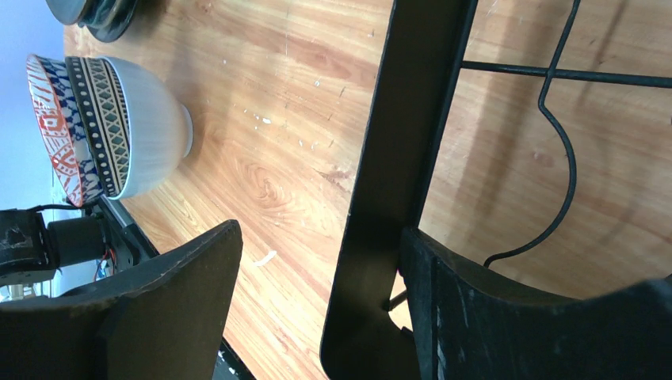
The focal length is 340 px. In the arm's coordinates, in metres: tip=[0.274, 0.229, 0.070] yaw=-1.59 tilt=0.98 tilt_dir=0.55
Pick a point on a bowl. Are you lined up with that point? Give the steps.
Bowl: at (55, 106)
Where the gripper would land if lowered vertically: (385, 212)
Error right in the image ~ -0.212 m
Error up in the image ~ 0.069 m
Image right, in the arm's axes = (cos(yaw), sin(yaw)) = (cos(-1.59), sin(-1.59)) = (-0.019, -1.000)
Image up, in the arm's axes = (-sin(yaw), cos(yaw)) = (1.000, -0.019)
Move = error right * image right + error up * image up = -0.212 * (-0.019, -1.000) + 0.069 * (1.000, -0.019) = (0.073, 0.211) m
New position = tip + move = (0.274, 0.229) + (0.073, 0.211) = (0.347, 0.440) m
Length of the move = sqrt(0.073**2 + 0.211**2) = 0.223 m
Lined up (within 0.02 m)? 0.223 >= 0.02, so no
